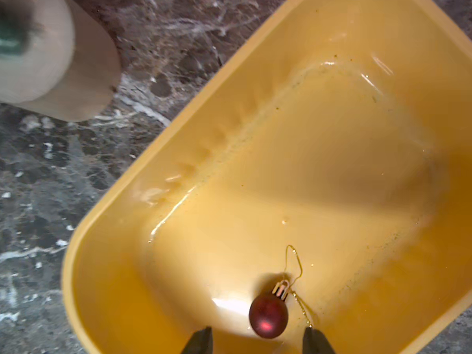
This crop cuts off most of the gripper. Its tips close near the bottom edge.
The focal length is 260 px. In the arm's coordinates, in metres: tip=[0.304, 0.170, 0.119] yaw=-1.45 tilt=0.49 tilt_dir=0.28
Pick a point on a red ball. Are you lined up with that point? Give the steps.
Red ball: pixel (268, 311)
Where the gripper would land: (268, 268)
Gap right in the picture ≈ 0.000 m
Gap up in the picture ≈ -0.023 m
Picture right, in the arm's axes = (cos(yaw), sin(yaw)) = (cos(-1.45), sin(-1.45)) = (0.121, -0.993)
Picture up, in the arm's axes = (-sin(yaw), cos(yaw)) = (0.993, 0.121)
Move = gap right × picture right + gap up × picture up = 0.000 × (0.121, -0.993) + (-0.023) × (0.993, 0.121) = (-0.023, -0.003) m
New position = tip + move = (0.304, 0.170) + (-0.023, -0.003) = (0.281, 0.167) m
Length of the move = √((-0.023)² + (-0.003)²) = 0.023 m
Lined up (within 0.02 m)? 0.023 ≥ 0.02, so no
